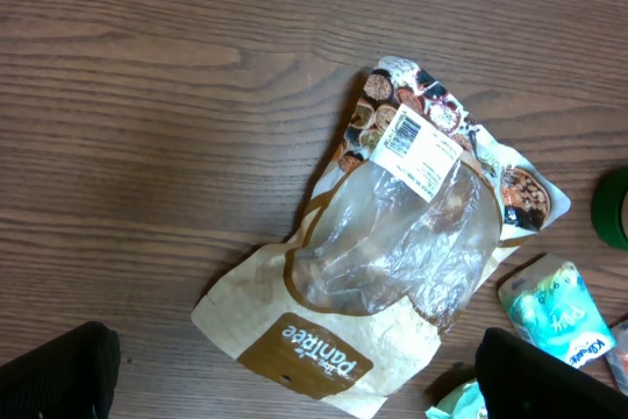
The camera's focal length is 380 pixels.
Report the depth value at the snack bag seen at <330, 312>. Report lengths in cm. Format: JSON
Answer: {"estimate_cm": 22}
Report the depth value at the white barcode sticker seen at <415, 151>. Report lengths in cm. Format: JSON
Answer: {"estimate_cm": 22}
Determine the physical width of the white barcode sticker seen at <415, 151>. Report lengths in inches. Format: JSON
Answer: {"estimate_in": 2}
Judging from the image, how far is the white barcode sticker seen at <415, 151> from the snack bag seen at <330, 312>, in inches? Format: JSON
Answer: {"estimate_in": 4}
